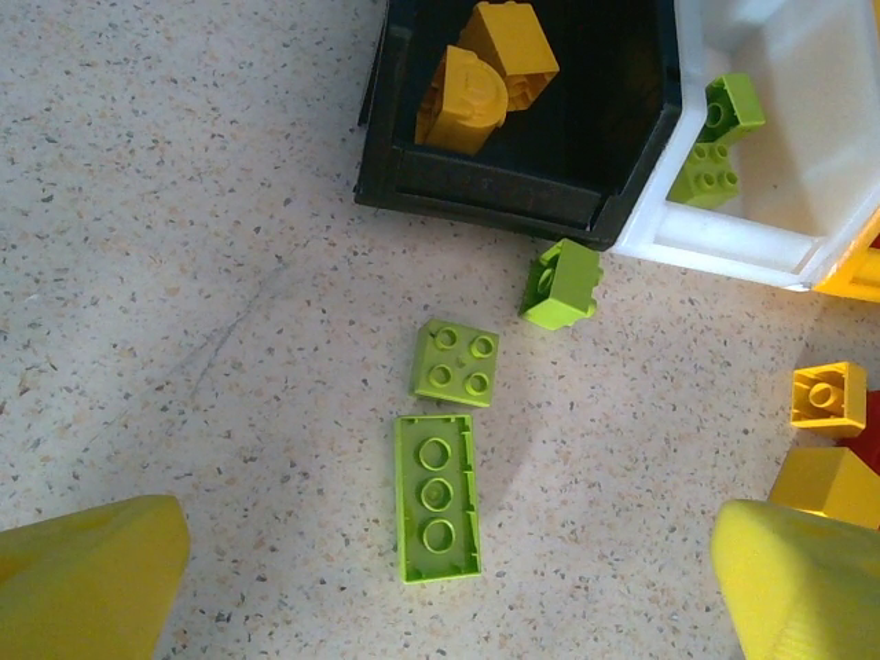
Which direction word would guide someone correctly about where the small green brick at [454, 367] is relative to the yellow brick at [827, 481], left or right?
left
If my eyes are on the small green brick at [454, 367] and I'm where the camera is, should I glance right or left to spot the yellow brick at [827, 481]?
right
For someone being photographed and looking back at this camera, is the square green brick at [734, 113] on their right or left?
left
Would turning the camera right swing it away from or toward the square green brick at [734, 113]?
toward
